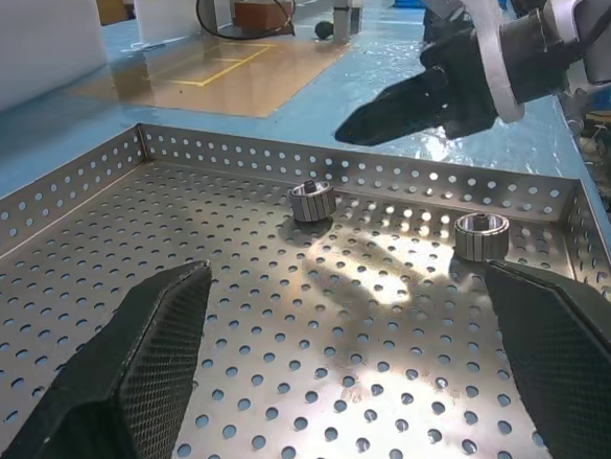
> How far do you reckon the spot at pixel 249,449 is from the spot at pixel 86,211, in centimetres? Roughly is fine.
26 cm
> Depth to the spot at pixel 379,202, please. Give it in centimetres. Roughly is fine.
Around 35 cm.
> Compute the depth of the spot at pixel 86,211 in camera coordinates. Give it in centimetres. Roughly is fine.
It's roughly 35 cm from the lens.
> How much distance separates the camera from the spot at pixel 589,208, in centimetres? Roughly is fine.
It's roughly 27 cm from the lens.
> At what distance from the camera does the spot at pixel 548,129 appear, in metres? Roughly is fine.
About 0.47 m from the camera.
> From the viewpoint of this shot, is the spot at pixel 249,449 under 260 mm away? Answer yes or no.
yes
